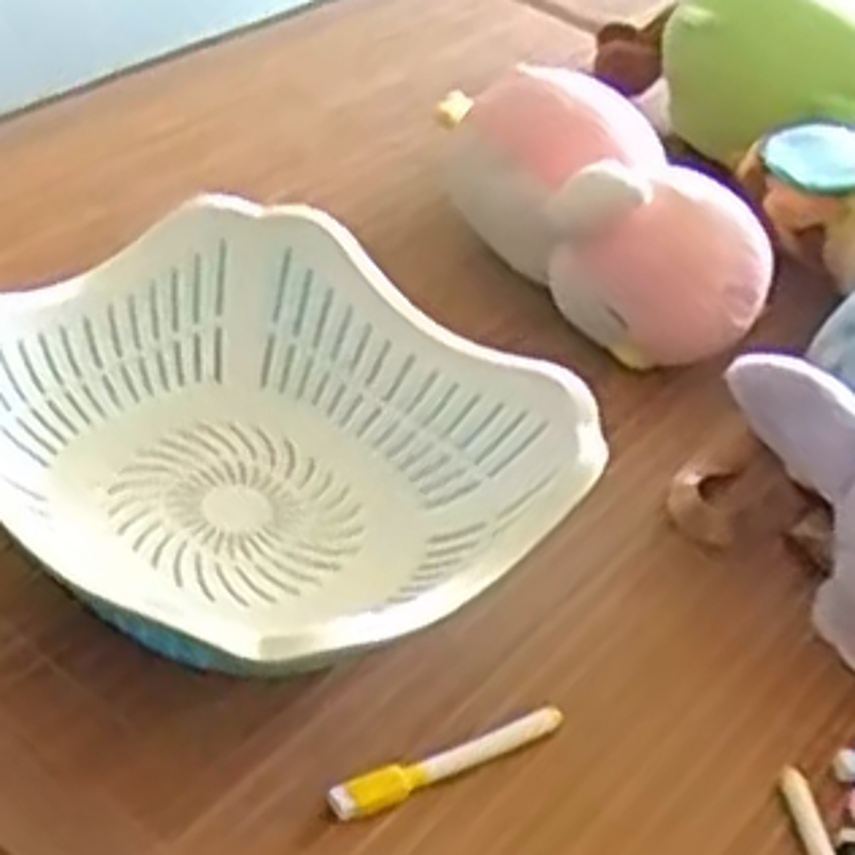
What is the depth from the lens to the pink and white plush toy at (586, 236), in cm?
89.5
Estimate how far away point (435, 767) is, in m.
0.633
